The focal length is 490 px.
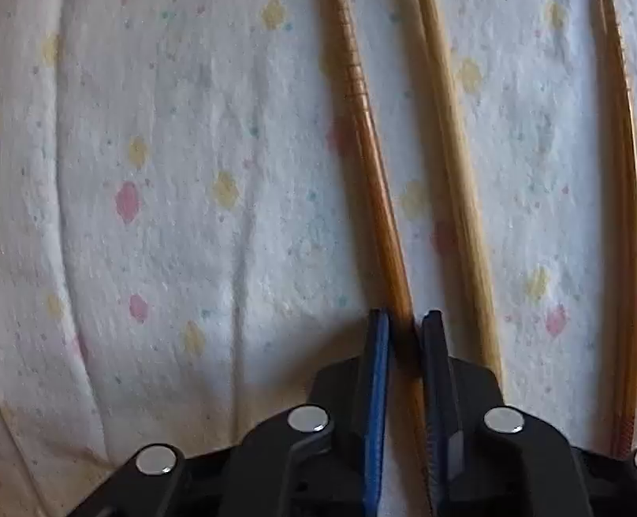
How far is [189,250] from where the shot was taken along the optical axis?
0.129 m

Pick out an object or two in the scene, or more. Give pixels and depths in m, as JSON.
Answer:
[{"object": "flowered cloth", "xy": [171, 84], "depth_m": 0.119}, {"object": "pale chopstick", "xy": [447, 132], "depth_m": 0.117}]

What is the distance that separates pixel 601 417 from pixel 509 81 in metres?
0.112

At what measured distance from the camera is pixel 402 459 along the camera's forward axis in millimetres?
140

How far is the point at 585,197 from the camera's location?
119 mm

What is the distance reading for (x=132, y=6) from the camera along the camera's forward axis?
0.115m

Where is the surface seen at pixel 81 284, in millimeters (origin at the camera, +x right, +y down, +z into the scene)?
(-71, 9, 133)

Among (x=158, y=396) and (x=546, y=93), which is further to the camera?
(x=158, y=396)

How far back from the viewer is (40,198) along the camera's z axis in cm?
12.8

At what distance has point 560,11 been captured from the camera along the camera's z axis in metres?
0.108

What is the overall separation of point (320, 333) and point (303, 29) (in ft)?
0.264

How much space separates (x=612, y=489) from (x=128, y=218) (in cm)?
12.9

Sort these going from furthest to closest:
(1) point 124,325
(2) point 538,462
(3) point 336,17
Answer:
(1) point 124,325
(3) point 336,17
(2) point 538,462

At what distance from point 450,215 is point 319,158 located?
0.122 feet

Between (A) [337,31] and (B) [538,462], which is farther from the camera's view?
(A) [337,31]

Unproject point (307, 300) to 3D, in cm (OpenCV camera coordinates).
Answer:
(-0.3, 1.1, 13.0)

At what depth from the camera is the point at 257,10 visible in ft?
0.374

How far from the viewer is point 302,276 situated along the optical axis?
128 mm
